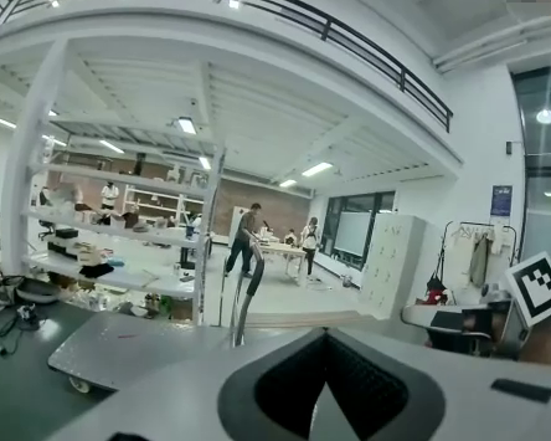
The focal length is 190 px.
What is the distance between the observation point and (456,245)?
1.865 m

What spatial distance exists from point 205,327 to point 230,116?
311.1 cm

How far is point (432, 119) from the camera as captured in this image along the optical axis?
177.6cm

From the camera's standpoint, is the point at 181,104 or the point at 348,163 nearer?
the point at 181,104

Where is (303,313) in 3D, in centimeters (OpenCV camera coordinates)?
(34.1, 126.8, 235.6)

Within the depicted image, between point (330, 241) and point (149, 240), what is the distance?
15.813ft

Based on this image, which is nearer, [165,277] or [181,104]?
[165,277]

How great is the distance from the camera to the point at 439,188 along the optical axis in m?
2.442

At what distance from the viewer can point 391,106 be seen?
1.730 m

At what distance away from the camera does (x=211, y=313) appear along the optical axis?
234.0cm

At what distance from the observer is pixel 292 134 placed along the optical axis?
3252 millimetres

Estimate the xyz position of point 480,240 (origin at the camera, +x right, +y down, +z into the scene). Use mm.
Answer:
(2417, 197, 1399)

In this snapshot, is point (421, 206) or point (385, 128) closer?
point (385, 128)

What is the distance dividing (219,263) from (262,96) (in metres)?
3.768

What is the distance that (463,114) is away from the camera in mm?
2037

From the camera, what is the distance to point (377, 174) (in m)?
3.968

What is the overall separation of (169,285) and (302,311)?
1.937 m
